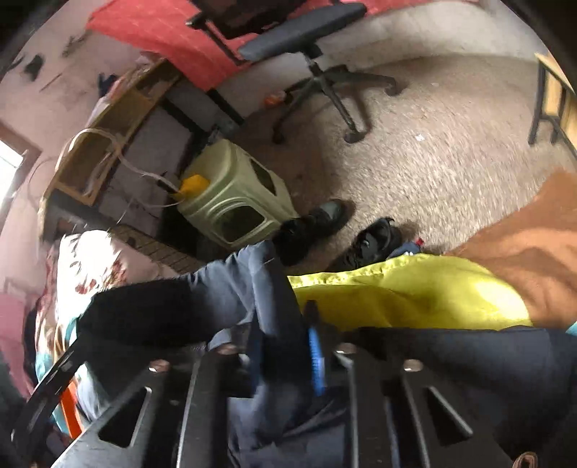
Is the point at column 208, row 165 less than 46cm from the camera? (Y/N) N
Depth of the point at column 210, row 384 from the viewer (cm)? 6.3cm
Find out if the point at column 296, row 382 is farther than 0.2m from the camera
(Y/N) N
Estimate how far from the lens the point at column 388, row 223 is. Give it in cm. 56.8cm
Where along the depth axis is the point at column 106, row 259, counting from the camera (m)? 0.328m
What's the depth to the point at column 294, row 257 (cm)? 73.2cm
